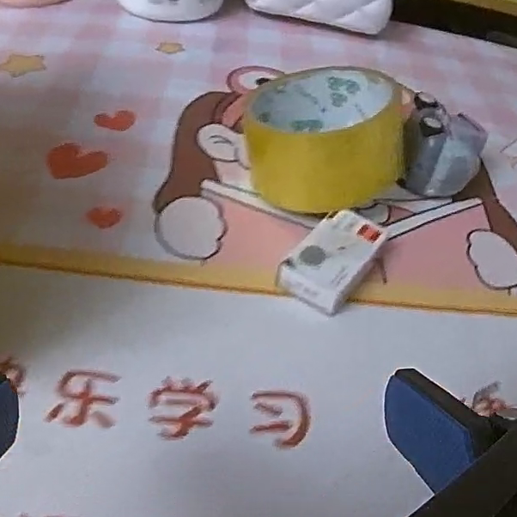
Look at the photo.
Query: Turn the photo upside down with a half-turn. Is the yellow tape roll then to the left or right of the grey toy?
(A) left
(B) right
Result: (B) right
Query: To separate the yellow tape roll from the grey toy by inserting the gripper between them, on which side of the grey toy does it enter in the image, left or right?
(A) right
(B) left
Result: (B) left
